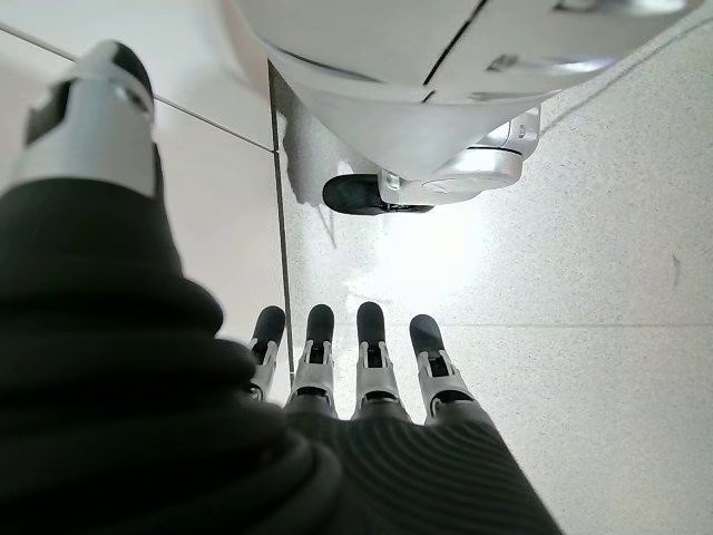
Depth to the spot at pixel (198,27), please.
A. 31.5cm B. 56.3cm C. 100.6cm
A. 31.5cm
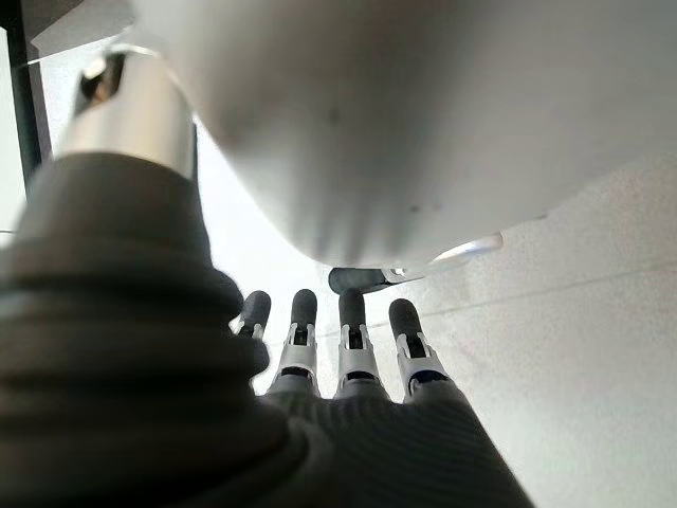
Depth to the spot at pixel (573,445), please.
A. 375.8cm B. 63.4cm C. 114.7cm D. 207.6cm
B. 63.4cm
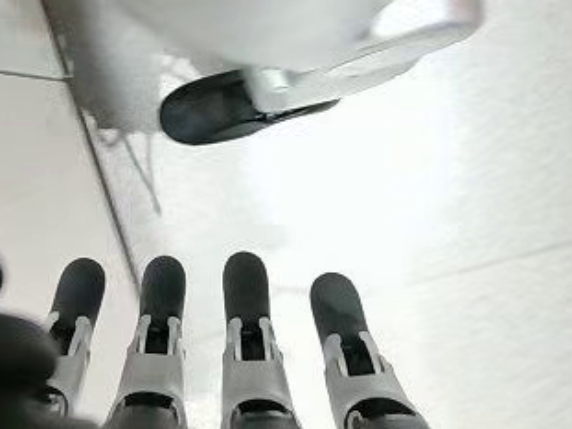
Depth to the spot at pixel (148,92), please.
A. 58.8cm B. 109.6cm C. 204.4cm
A. 58.8cm
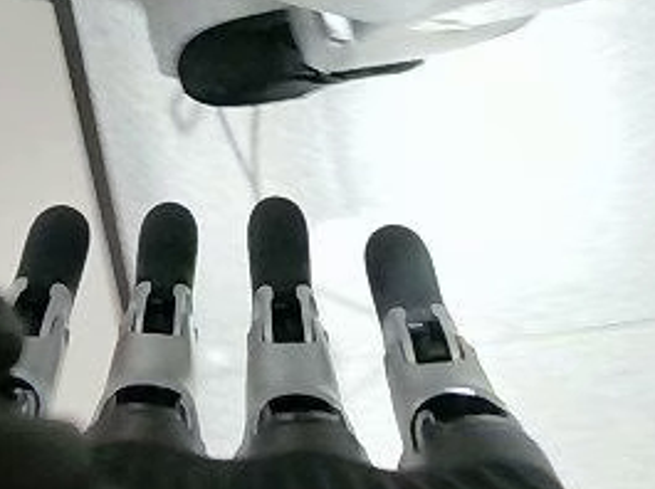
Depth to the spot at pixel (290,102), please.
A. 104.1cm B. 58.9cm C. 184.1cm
B. 58.9cm
